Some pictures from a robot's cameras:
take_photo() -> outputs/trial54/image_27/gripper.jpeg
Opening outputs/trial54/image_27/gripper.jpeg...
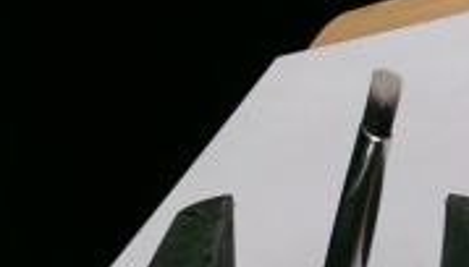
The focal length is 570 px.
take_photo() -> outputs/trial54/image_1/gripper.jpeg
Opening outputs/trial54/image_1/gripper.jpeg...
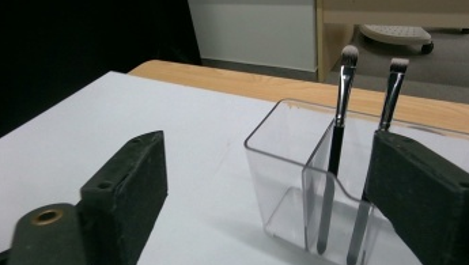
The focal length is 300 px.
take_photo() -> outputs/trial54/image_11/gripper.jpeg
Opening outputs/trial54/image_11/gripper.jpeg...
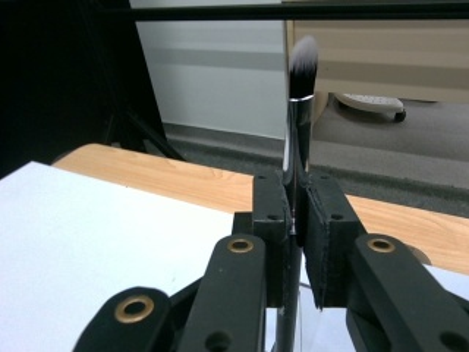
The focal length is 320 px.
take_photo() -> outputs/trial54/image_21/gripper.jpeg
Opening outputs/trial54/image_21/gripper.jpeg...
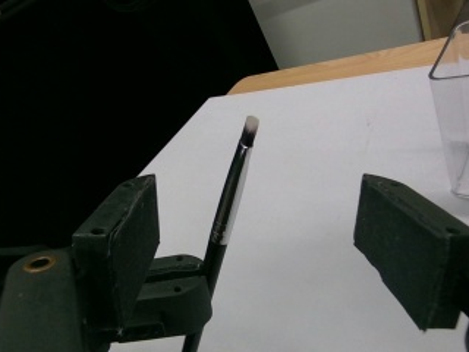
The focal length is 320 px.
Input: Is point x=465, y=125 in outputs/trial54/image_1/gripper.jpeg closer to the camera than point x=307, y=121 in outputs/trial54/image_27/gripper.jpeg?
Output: Yes
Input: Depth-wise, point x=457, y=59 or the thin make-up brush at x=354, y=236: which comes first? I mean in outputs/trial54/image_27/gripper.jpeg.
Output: The thin make-up brush at x=354, y=236
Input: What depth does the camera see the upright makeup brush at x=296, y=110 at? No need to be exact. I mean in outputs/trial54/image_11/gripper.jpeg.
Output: 9 centimeters
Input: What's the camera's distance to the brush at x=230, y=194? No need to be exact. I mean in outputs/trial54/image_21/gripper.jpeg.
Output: 11 centimeters
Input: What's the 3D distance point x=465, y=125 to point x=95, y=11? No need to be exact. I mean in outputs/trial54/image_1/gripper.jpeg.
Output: 143 centimeters
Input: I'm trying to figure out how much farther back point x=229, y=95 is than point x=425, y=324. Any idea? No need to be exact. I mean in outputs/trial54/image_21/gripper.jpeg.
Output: 52 centimeters
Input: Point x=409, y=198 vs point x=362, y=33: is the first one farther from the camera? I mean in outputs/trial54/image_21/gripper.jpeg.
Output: No
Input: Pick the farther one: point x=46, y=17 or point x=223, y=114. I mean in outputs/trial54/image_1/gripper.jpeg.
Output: Point x=46, y=17
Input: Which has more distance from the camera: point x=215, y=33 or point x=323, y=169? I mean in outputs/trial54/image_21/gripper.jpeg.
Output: Point x=215, y=33
